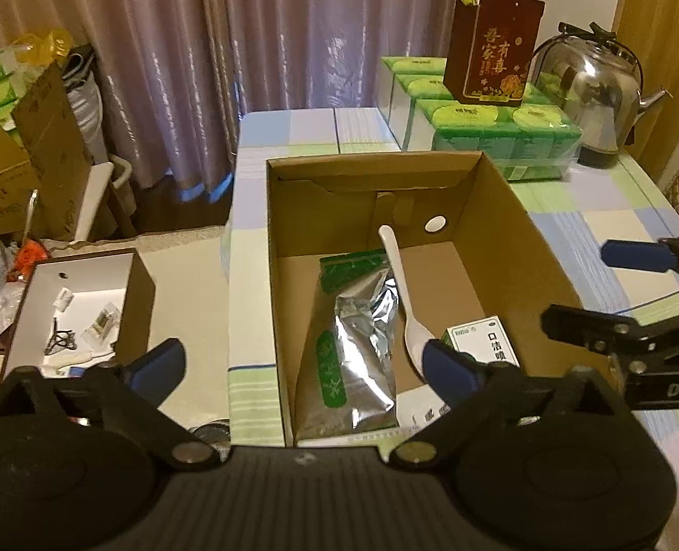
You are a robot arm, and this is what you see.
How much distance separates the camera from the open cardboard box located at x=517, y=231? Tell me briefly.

Around 12.2 in.

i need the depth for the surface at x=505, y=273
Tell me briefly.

Roughly 13.3 in.

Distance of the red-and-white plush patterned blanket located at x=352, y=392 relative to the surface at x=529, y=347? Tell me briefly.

I can't find the red-and-white plush patterned blanket in this picture.

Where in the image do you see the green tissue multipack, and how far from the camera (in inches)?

x=496, y=129, 17.8 in

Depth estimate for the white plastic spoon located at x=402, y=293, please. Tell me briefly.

Maybe 13.8 in.

